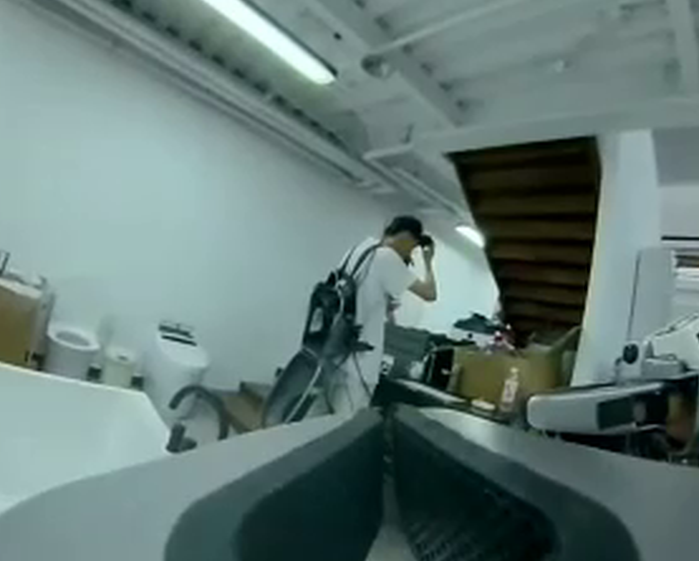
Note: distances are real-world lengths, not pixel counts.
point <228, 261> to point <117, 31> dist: 7 ft
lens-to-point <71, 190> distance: 8 ft
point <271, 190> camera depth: 12 ft
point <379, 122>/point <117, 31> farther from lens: point <379, 122>
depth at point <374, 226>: 15 ft
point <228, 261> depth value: 12 ft
